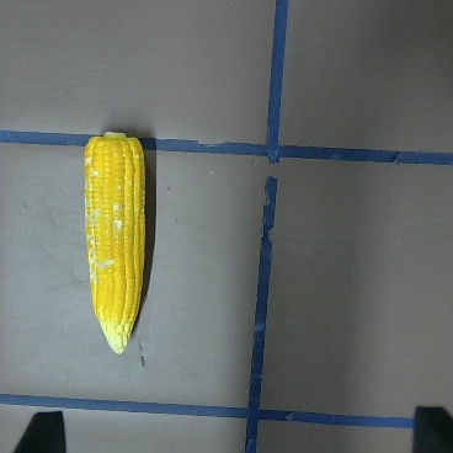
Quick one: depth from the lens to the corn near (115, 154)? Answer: about 451 mm
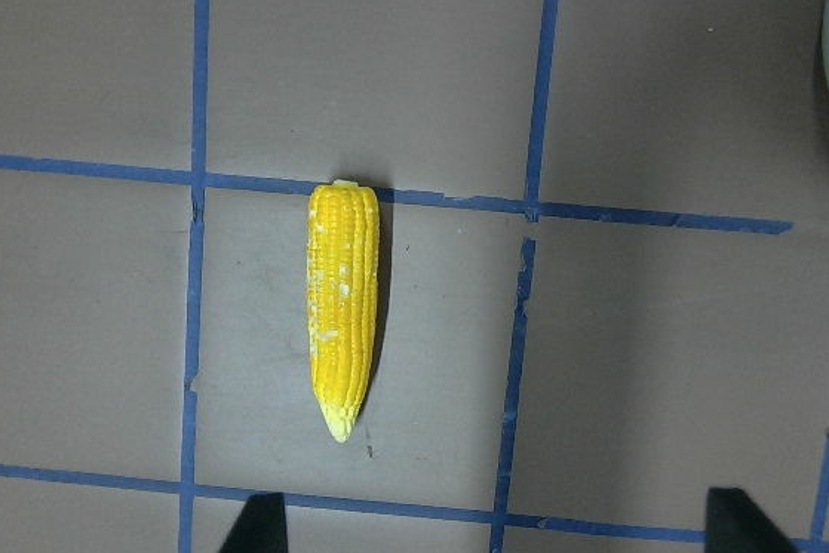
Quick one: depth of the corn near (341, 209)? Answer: about 462 mm
